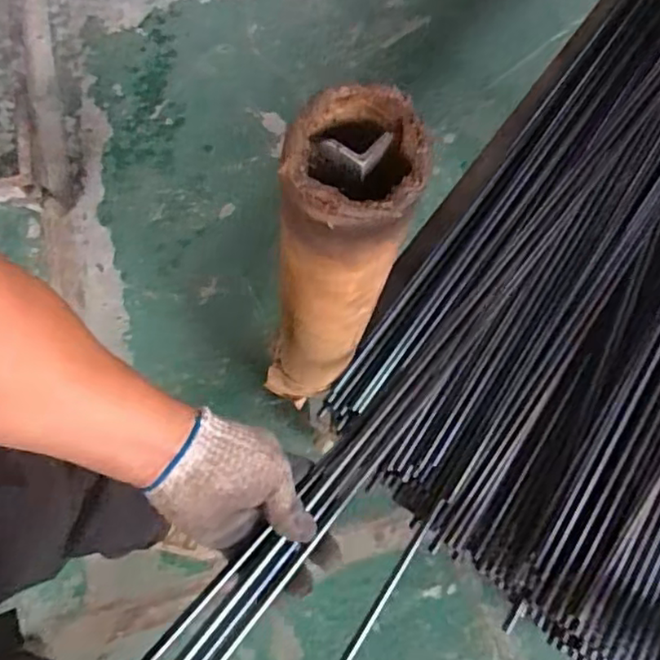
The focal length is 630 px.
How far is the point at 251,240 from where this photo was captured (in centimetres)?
148.3

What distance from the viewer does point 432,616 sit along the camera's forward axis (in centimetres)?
127.5

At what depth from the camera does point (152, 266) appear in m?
1.483

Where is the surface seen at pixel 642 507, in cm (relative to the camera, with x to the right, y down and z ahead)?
(36.5, 19.6, 77.3)

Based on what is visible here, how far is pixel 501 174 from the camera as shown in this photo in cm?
89.4

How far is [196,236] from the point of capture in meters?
1.504

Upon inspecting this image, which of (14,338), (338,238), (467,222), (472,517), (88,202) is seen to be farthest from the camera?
(88,202)

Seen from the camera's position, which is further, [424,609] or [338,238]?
[424,609]

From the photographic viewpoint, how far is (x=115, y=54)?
1.650m

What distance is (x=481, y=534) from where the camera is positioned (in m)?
0.754

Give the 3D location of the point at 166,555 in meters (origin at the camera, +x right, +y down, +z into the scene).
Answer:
(-0.312, 0.410, 1.282)

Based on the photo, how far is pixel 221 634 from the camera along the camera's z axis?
0.533 meters

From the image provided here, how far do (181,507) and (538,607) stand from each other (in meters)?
0.444

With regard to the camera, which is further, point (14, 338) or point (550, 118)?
point (550, 118)

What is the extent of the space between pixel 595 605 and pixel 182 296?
1.032m

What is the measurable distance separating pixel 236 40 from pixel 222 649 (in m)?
1.575

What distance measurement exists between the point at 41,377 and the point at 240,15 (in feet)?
5.196

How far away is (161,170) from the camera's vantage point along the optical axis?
154.4cm

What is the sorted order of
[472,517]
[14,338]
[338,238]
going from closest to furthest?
[338,238] < [14,338] < [472,517]

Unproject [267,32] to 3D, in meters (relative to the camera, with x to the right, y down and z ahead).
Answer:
(-0.178, -0.851, 1.672)

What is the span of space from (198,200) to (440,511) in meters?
1.036

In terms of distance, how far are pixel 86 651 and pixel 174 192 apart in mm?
955
